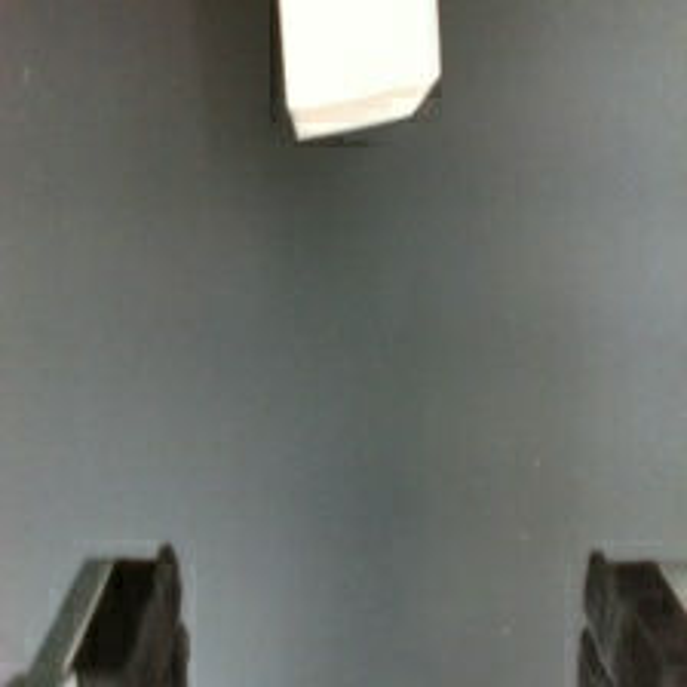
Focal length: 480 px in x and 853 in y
### What's the depth of the surface at [489, 50] in this frame?
129 mm

### From this vantage point, how far off is the surface at [262, 305]?
131 mm

### What depth would a depth sensor at the camera report for the surface at [348, 443]?
133 mm

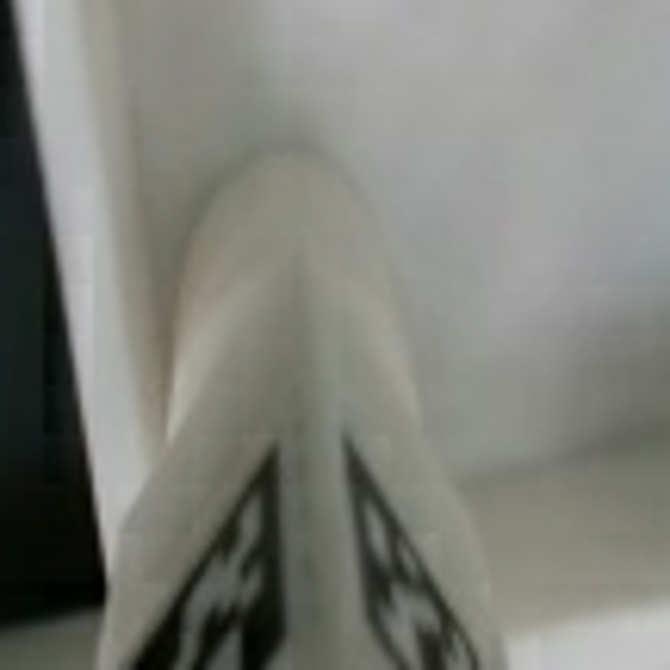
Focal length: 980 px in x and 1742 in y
### What's the depth of the surface at [9, 598] in this frame?
156 mm

### From this vantage point, how far off is the surface at [511, 226]?
149 mm

### What depth would a depth sensor at the camera report for the surface at [617, 46]?
144 mm

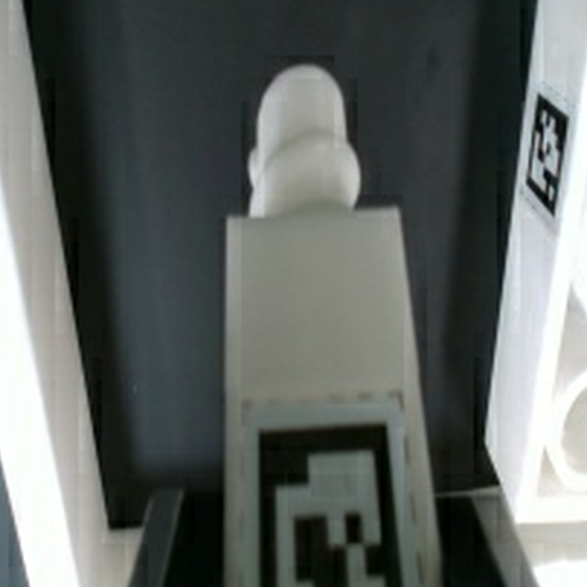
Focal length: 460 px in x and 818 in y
### What's the depth of the surface at [257, 132] in this frame?
175 mm

### From this vantage point, how far off is the surface at [312, 251]?
79 mm

### What depth would a depth sensor at the camera report for the surface at [161, 361]?
198 mm

